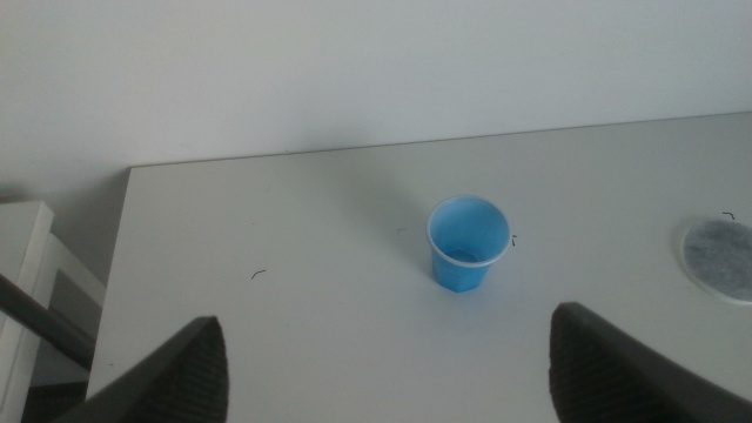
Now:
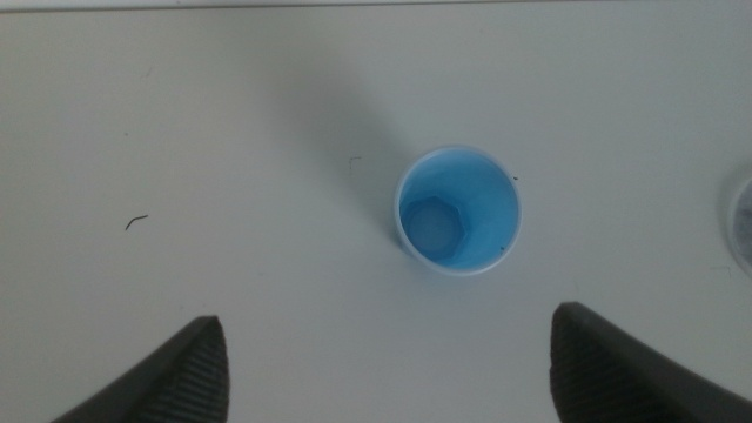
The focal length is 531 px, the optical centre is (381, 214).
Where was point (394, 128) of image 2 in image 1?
[427, 209]
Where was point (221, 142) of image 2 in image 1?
[313, 224]
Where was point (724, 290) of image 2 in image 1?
[688, 303]
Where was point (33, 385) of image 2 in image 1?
hidden
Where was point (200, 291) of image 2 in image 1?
[299, 316]
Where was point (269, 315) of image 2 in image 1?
[347, 330]
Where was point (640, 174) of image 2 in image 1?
[607, 228]
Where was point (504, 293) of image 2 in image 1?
[516, 310]
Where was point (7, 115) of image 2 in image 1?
[180, 217]
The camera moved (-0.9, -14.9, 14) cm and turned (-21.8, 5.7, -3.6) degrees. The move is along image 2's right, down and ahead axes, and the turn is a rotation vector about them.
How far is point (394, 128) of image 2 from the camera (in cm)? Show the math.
Match in image 1: (427, 209)
Lens distortion: small
Without the rotation = (427, 209) rotated by (21.8, -5.7, 3.6) degrees = (382, -2)
Shift in y = -2 - 128 = -130 px
Pixels from centre = -2 - 214 = -216 px
Depth = (focal length · move down - pixels from centre · move ahead) / shift = (531 · (-14.9) - (-216) · 14) / (-130) = (-7911.9 - (-3024)) / (-130) = -4887.9 / (-130) = 37.6 cm
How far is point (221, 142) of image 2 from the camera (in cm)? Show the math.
Match in image 1: (313, 224)
Lens distortion: small
Without the rotation = (313, 224) rotated by (21.8, -5.7, 3.6) degrees = (257, 5)
Shift in y = 5 - 142 = -137 px
Pixels from centre = 5 - 214 = -209 px
Depth = (focal length · move down - pixels from centre · move ahead) / shift = (531 · (-14.9) - (-209) · 14) / (-137) = (-7911.9 - (-2926)) / (-137) = -4985.9 / (-137) = 36.4 cm
